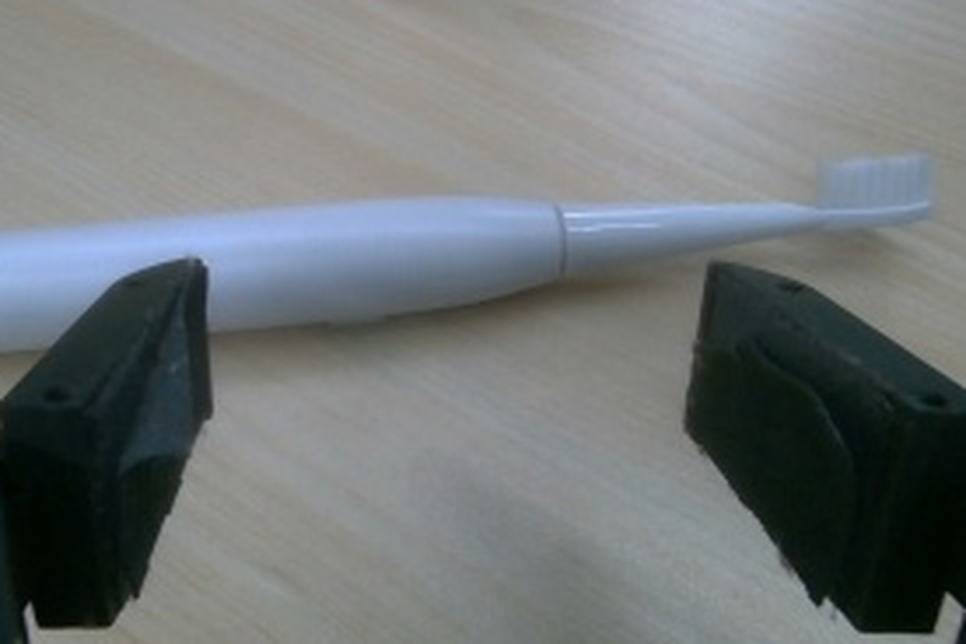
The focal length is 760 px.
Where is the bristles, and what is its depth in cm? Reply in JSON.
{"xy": [873, 183], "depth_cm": 16.1}
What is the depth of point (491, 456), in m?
0.149
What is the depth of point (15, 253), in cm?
15.6
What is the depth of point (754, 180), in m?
0.184
